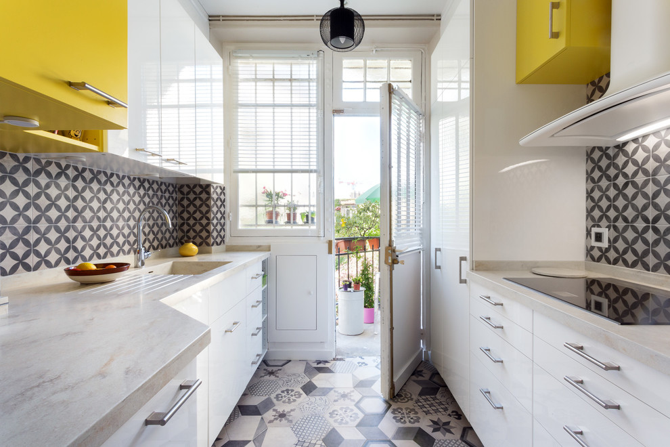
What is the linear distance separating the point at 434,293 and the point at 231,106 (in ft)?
7.55

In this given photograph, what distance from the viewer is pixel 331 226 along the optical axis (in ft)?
8.83

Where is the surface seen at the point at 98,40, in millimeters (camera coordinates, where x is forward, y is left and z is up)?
(1025, 781, 602)

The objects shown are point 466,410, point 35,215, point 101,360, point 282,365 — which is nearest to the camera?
point 101,360

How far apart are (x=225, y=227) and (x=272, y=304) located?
0.78 meters

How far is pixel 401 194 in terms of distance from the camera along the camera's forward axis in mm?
2174

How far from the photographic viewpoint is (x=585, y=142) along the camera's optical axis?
59.0 inches

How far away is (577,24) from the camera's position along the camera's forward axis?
137 cm

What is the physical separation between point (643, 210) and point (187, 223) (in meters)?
2.82

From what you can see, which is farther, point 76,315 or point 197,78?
point 197,78

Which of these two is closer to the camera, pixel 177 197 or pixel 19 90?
pixel 19 90

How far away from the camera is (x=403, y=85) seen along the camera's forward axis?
8.87ft

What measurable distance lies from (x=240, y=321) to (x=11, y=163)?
127 cm

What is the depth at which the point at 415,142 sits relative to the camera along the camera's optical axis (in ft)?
8.07

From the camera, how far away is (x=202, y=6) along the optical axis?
246 centimetres

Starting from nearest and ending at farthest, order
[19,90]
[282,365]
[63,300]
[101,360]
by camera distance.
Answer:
[101,360] → [19,90] → [63,300] → [282,365]

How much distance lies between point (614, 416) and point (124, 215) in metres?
2.33

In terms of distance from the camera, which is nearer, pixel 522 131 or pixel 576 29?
pixel 576 29

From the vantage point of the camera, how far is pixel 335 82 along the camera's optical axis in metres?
2.70

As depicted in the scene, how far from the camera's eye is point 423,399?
6.70ft

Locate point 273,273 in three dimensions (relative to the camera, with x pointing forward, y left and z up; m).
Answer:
(2.65, 0.53, -0.42)

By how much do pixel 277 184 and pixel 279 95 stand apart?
2.53ft

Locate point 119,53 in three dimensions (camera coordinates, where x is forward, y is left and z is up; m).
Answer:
(1.13, 0.78, 0.62)
